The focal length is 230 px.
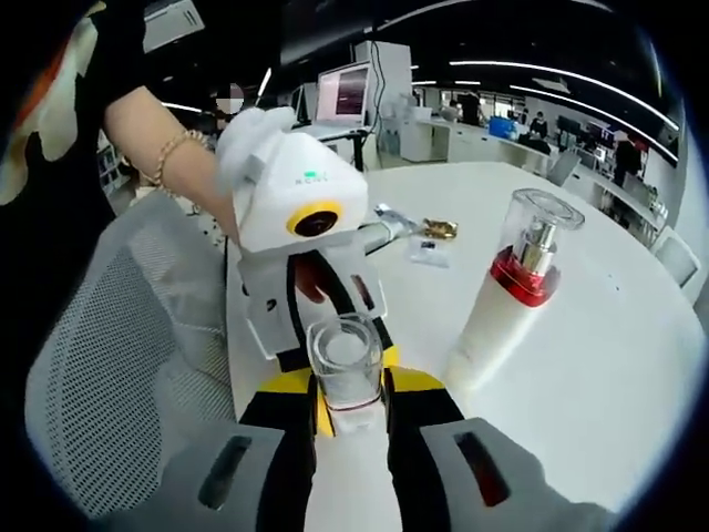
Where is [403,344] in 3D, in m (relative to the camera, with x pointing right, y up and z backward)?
(0.052, -0.075, -0.218)

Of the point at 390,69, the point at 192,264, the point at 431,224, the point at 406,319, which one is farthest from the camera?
the point at 390,69

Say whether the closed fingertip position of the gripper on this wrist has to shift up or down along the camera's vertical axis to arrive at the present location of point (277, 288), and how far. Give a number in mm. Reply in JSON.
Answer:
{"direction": "up", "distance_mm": 42}

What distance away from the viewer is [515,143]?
176.3 centimetres

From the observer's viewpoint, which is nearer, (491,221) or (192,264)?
(192,264)

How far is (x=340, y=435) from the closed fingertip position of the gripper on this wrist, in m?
0.083

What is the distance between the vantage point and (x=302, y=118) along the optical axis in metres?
1.267

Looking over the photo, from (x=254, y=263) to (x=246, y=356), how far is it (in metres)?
0.130

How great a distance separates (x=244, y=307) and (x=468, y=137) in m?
2.972

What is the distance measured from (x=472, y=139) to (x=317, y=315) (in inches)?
113.78

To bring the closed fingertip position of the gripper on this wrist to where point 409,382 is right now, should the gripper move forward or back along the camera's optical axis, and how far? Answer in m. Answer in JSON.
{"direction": "back", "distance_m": 0.037}

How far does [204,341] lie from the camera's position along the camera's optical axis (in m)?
0.241

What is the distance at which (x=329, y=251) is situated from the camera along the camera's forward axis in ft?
0.521

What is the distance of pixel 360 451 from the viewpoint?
13.9cm

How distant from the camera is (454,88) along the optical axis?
3.820 meters

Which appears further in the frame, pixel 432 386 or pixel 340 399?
pixel 340 399

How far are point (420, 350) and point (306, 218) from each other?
0.559ft

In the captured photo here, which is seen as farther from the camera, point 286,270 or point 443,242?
point 443,242

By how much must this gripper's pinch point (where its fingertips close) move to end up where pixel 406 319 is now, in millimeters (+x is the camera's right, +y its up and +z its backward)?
(47, -1, -115)

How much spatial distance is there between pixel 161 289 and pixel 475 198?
0.637 metres

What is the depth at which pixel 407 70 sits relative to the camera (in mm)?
3235

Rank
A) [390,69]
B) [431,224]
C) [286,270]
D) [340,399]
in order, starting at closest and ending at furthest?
[340,399] < [286,270] < [431,224] < [390,69]

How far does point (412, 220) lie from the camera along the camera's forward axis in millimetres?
419

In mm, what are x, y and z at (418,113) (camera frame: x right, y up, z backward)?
(1052, 2414, -3001)

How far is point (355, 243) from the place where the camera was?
0.167 m

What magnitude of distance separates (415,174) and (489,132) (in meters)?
2.370

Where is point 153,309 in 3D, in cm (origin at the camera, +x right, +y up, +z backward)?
(-23.0, -4.9, -19.7)
